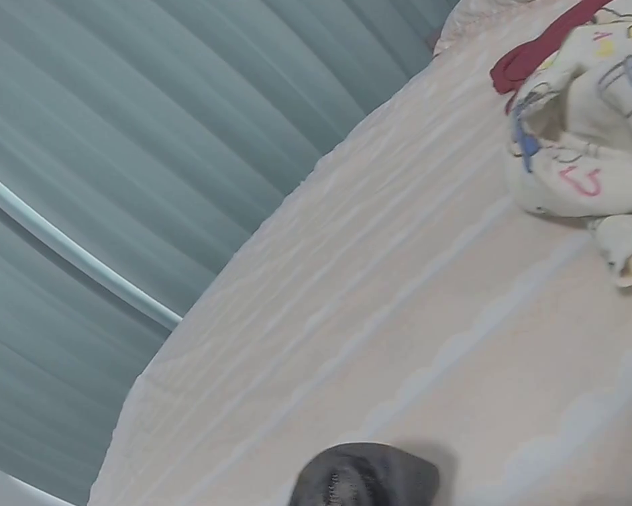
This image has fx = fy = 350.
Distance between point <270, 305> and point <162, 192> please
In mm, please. about 987 mm
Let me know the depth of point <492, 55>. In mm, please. about 524 mm
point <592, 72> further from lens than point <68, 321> no
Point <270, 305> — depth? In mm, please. about 459 mm
